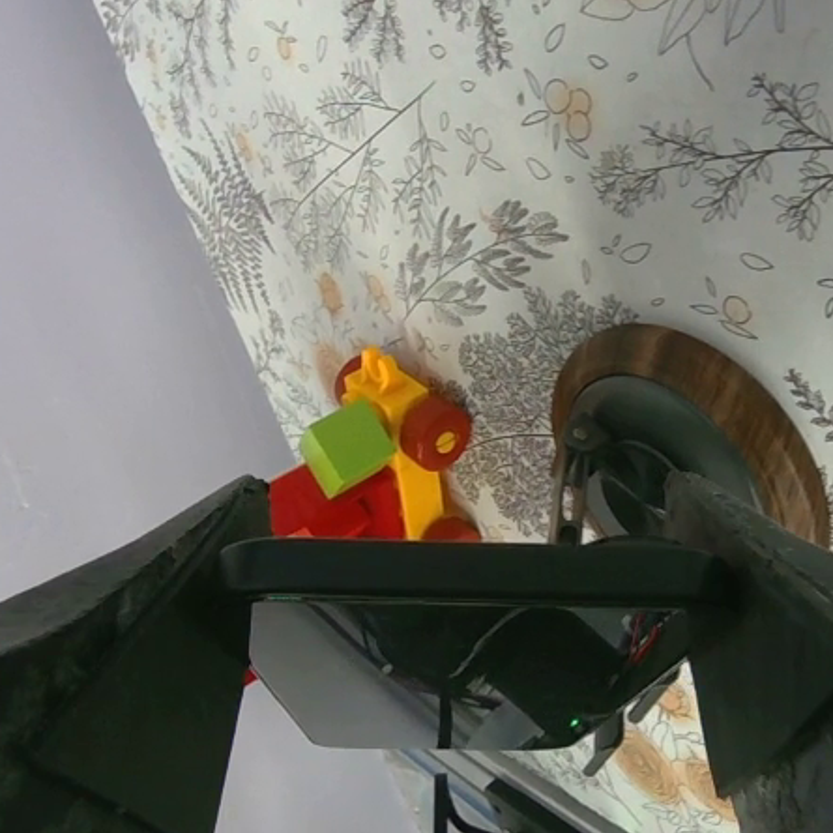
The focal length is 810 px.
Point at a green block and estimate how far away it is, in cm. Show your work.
Location: (347, 446)
Edges: (310, 468), (383, 426)
Apparent size = √((383 − 310)² + (468 − 426)²) = 84 px
Real size ≈ 3.2 cm
Depth = focal length × real size ÷ apparent size = 810 × 3.2 ÷ 84 = 30.9 cm
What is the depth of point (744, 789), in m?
0.11
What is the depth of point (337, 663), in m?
0.13
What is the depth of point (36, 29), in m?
0.53
